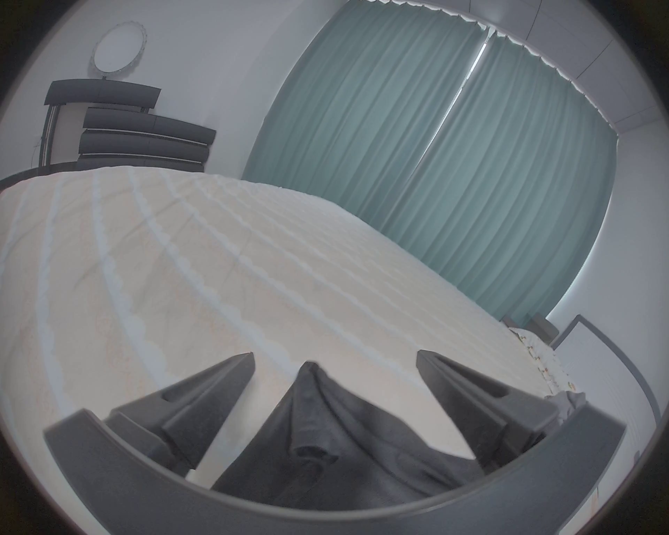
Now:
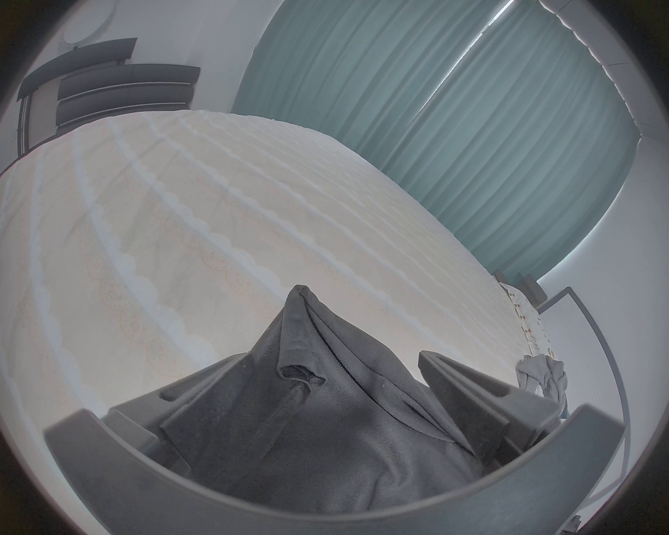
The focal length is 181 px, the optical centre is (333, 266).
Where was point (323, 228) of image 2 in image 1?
[330, 297]
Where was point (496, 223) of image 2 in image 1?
[497, 269]
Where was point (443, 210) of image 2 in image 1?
[444, 265]
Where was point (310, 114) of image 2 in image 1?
[314, 180]
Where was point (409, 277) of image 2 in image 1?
[417, 341]
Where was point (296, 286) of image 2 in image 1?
[306, 363]
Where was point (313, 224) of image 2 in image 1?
[320, 294]
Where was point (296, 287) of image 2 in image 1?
[306, 364]
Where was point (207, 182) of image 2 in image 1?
[219, 249]
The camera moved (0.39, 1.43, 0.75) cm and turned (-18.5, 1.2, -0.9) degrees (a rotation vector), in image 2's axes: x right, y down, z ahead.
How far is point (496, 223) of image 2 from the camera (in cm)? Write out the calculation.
Same point in image 1: (497, 269)
Lens distortion: too large to triangulate
Depth by eye ≈ 105.4 cm
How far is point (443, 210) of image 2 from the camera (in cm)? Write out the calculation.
Same point in image 1: (444, 265)
Lens distortion: too large to triangulate
Depth by eye ≈ 119.1 cm
